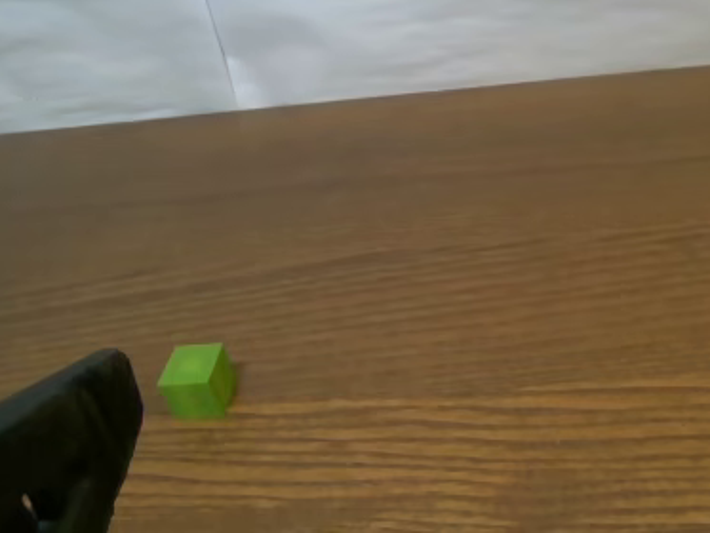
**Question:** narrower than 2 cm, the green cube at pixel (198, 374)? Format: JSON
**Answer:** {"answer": false}

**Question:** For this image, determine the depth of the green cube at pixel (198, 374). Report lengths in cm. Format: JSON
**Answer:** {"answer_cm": 31.8}

